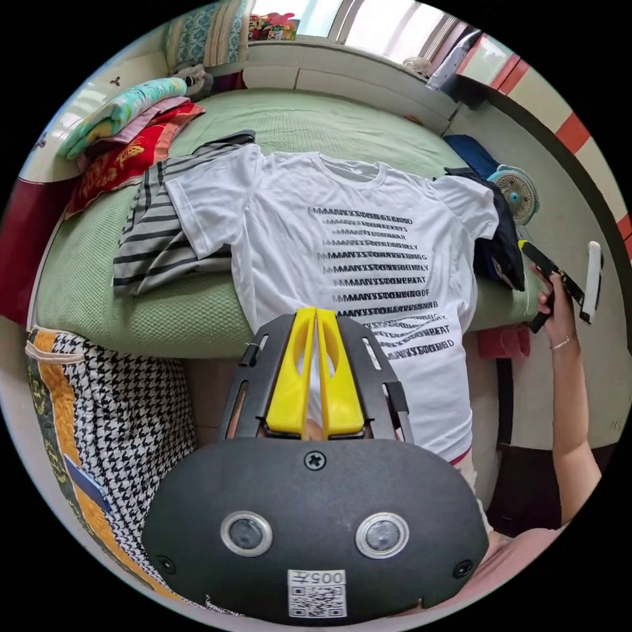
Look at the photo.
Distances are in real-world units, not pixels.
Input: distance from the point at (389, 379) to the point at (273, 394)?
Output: 0.052 metres
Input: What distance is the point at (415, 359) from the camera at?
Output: 0.261 metres
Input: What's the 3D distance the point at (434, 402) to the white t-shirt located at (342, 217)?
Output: 0.383 metres
